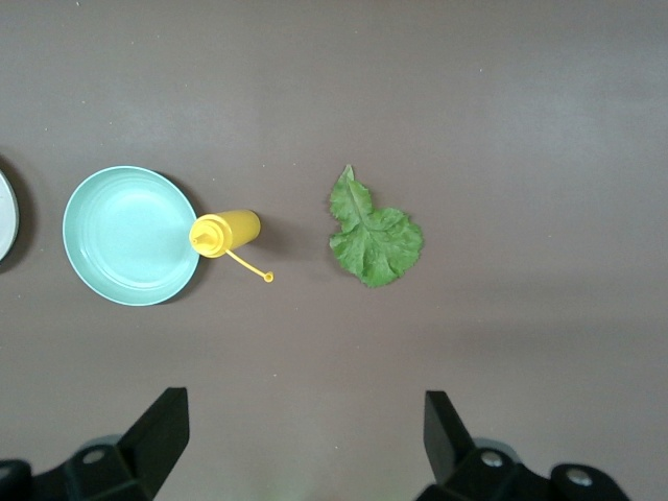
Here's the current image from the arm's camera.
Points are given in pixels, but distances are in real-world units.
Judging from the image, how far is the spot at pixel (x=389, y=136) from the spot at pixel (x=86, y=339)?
approximately 21.6 inches
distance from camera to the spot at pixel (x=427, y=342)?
approximately 23.3 inches
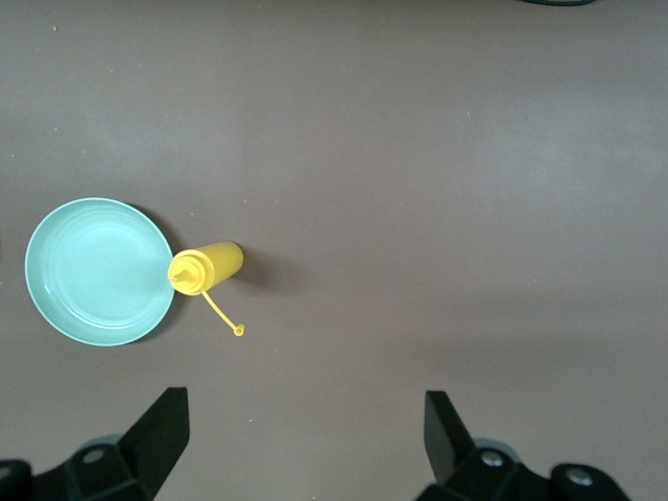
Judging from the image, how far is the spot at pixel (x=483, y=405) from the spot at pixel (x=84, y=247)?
approximately 23.5 inches
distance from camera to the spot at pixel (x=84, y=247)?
approximately 21.4 inches
